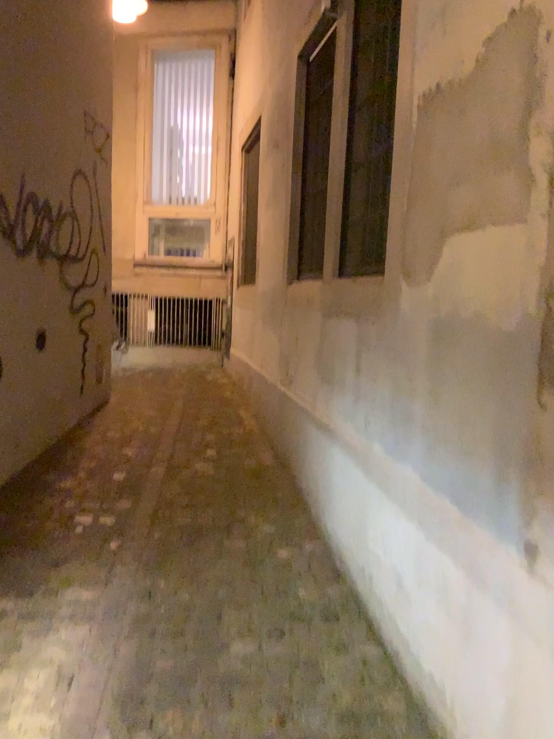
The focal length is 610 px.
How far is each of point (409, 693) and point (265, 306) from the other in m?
2.71

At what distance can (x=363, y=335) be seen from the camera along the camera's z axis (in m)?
2.29

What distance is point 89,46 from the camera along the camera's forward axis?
4141 millimetres

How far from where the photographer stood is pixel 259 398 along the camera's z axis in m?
4.18

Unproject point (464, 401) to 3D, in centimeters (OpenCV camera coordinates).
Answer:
(47, 10, 151)

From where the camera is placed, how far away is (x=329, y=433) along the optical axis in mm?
2621

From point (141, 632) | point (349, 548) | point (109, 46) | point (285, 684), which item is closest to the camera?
point (285, 684)

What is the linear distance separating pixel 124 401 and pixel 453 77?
153 inches

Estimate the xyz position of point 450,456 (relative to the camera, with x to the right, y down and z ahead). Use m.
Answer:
(0.45, 0.24, 1.58)

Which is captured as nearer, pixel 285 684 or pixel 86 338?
pixel 285 684

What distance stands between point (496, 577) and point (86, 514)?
2016mm

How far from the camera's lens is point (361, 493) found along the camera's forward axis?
2.21 meters

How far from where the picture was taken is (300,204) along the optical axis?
3381 mm

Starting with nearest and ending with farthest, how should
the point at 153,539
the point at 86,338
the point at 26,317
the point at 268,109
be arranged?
the point at 153,539
the point at 26,317
the point at 268,109
the point at 86,338

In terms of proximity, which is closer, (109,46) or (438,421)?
(438,421)

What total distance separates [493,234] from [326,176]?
5.23 feet

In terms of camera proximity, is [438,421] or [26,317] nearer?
[438,421]

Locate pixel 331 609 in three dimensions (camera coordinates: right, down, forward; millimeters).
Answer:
(197, 873, 2154)

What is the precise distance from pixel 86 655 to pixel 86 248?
9.85 feet

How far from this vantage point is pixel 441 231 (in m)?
1.65

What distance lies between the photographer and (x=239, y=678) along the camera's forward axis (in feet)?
6.00

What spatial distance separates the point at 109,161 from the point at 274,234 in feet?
6.49

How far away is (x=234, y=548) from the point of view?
2570 millimetres
